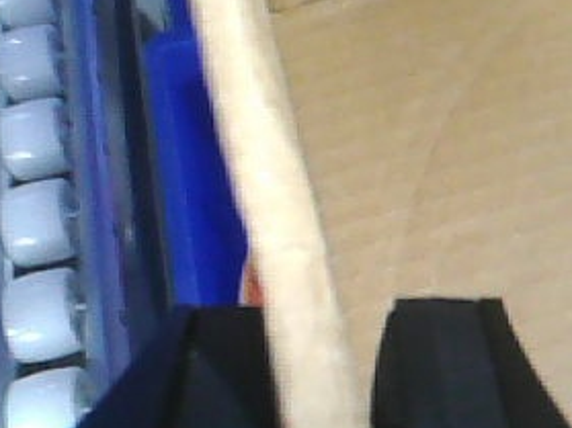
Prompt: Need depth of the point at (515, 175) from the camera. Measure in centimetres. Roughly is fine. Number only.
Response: 30

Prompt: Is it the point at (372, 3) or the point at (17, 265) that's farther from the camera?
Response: point at (17, 265)

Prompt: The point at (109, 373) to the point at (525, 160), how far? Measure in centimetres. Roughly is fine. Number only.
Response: 17

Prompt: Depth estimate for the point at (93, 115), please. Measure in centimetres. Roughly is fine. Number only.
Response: 41

